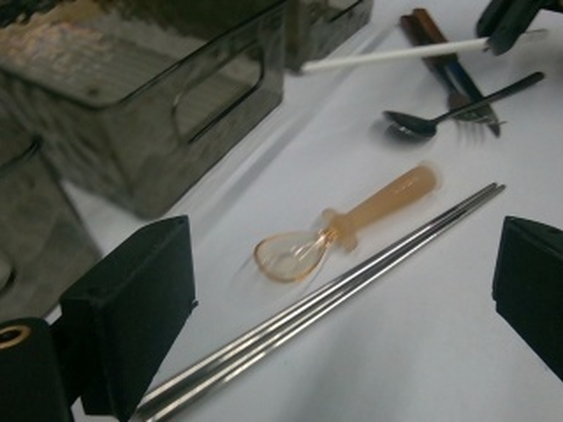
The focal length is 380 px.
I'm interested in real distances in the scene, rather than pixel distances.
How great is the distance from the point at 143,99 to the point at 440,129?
8.25 inches

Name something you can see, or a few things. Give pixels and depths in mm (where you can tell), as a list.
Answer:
- white chopstick (394, 55)
- amber plastic spoon (342, 231): 204 mm

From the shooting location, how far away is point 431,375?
165 millimetres

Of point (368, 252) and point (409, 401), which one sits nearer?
point (409, 401)

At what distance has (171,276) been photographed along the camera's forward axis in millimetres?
87

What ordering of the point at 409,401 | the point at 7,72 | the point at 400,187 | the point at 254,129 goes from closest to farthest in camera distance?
the point at 409,401 < the point at 7,72 < the point at 400,187 < the point at 254,129

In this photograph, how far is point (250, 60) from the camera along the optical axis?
0.239m

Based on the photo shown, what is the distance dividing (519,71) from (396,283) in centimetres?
26.9

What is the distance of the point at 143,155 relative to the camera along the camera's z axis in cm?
19.3

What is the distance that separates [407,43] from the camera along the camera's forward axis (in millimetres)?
368

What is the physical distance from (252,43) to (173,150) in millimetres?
84

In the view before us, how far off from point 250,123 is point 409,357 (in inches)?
7.06

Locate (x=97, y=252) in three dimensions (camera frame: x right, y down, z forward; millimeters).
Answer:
(-93, 21, 201)

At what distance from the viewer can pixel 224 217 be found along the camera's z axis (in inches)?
8.82

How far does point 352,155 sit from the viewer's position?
25.9cm

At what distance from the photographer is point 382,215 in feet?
0.711

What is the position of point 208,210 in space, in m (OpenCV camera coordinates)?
(-0.042, -0.001, 0.227)

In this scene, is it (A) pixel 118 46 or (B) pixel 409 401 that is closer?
(B) pixel 409 401
